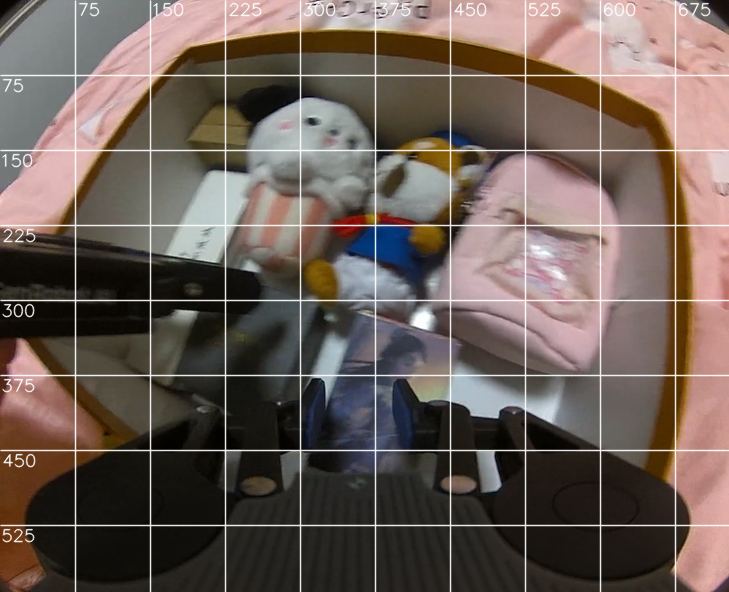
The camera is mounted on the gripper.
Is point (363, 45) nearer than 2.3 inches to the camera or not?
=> No.
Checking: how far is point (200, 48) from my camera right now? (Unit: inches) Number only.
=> 6.6
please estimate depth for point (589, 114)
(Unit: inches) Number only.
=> 5.1
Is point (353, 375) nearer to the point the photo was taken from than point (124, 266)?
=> No.
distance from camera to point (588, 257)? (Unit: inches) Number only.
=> 5.6
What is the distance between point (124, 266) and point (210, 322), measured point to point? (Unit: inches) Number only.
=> 5.0
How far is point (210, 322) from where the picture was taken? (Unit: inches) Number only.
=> 7.5
